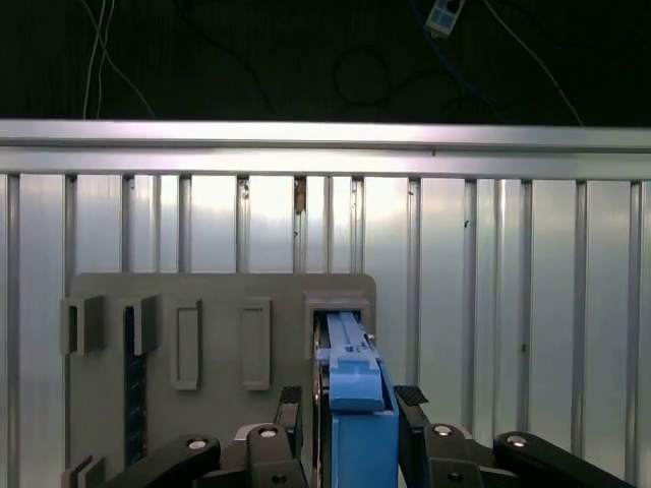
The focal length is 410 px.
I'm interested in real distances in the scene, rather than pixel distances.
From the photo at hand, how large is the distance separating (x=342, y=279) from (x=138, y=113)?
3.475ft

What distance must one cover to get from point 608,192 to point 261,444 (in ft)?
0.98

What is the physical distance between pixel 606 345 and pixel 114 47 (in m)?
1.29

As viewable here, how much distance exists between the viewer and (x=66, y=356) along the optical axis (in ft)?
0.91

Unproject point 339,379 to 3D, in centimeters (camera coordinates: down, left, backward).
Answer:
(4.1, -0.5, -12.6)

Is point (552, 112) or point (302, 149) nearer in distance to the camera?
point (302, 149)

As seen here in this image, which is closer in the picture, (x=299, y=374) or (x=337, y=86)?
(x=299, y=374)

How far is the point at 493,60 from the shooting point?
1.09 m

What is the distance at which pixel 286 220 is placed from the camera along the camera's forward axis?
0.28 m

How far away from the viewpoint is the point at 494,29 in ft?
3.58

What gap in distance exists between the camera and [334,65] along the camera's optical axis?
1093 millimetres

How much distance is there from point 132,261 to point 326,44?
1.00 m

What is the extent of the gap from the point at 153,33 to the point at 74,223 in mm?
1042

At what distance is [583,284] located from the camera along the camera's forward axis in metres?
0.28

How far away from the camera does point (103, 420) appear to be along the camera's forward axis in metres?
0.27

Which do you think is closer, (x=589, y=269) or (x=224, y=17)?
(x=589, y=269)

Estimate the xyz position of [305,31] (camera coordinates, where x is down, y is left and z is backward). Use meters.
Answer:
(-0.592, 0.047, -1.091)

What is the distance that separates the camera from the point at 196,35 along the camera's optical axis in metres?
1.10

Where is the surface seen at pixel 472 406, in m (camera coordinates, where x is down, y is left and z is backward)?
(0.112, -0.106, -0.284)

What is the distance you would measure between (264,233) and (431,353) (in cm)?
14.4

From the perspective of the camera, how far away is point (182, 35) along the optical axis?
109.8cm
